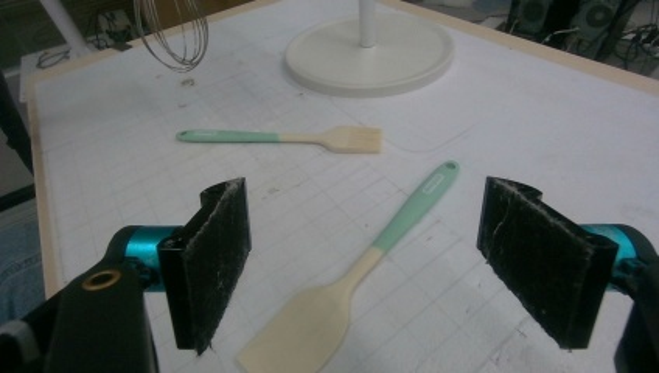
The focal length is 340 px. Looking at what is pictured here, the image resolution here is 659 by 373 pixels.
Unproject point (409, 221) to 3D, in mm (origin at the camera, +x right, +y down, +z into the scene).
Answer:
(57, 24, 238)

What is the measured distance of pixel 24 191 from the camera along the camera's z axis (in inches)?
50.05

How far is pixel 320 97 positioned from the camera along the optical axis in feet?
1.210

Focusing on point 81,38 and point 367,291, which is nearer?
point 367,291

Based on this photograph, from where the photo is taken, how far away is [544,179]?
25.8 cm

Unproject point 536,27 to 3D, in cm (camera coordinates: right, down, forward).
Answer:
(86.0, -66.0, 138.4)

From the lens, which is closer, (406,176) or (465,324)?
(465,324)

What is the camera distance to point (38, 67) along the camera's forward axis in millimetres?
1964

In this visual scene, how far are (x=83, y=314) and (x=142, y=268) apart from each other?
0.76 inches

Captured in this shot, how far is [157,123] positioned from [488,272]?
34.7 centimetres

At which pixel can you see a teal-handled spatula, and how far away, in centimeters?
(366,269), 21.7 centimeters

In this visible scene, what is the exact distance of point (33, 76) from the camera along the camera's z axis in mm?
483

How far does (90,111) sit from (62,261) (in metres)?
0.226

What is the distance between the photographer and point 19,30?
7.690 ft

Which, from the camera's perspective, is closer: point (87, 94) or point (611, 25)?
point (87, 94)

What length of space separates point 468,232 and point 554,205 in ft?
0.222

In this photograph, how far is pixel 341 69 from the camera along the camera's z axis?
1.270 ft

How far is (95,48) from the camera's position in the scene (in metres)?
1.970
